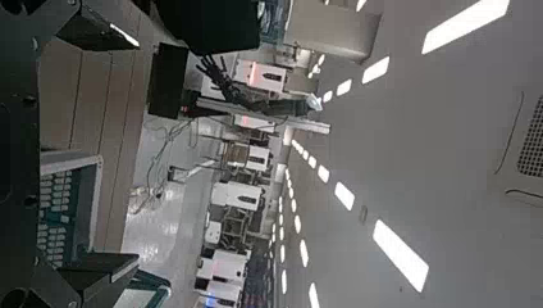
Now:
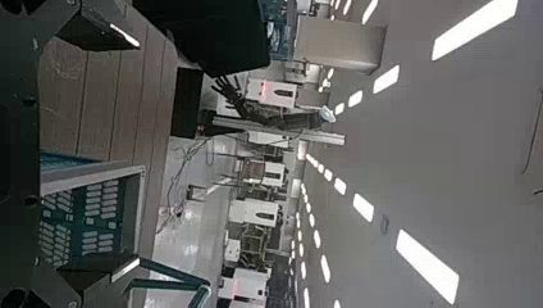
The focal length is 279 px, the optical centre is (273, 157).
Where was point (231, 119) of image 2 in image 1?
[215, 102]
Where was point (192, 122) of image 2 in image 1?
[175, 102]
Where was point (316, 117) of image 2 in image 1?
[303, 105]
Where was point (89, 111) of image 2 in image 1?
[46, 88]
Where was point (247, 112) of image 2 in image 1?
[233, 95]
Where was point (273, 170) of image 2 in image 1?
[257, 154]
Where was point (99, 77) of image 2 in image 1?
[58, 51]
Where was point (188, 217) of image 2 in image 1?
[169, 198]
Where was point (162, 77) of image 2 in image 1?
[136, 55]
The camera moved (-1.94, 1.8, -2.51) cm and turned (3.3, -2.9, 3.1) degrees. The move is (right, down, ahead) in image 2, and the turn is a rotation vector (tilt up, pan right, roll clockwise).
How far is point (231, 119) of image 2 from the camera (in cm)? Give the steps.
In image 1: (215, 102)
Lens distortion: small
With the camera's turn undone = (215, 102) rotated by (-3.3, 2.9, -3.1) degrees = (228, 122)
Disparity in x = 228 - 231 = -3 px, too small to triangulate
Depth by eye: about 242.4 cm
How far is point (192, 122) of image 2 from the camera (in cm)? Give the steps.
In image 1: (175, 102)
Lens distortion: small
With the camera's turn undone = (175, 102) rotated by (-3.3, 2.9, -3.1) degrees = (189, 124)
Disparity in x = 189 - 192 = -3 px, too small to triangulate
Depth by eye: about 224.3 cm
